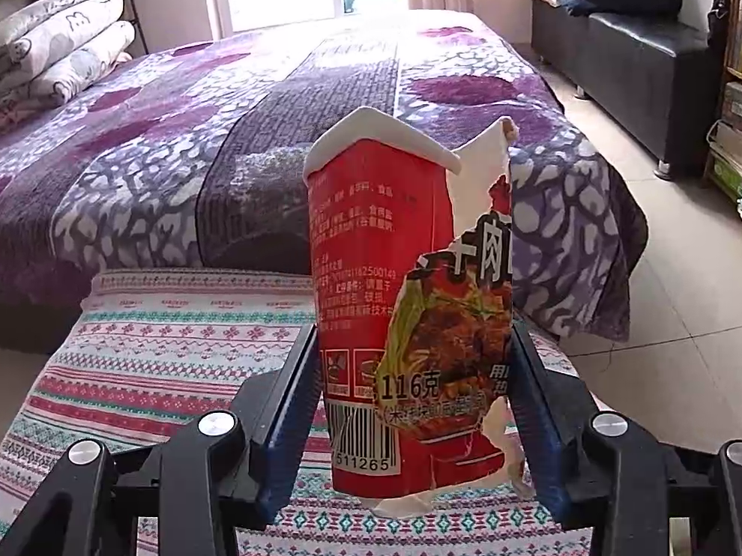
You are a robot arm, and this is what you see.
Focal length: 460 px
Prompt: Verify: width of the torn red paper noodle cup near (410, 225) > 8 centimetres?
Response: No

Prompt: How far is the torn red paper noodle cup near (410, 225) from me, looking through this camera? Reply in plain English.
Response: The torn red paper noodle cup near (410, 225) sits 0.101 metres from the camera.

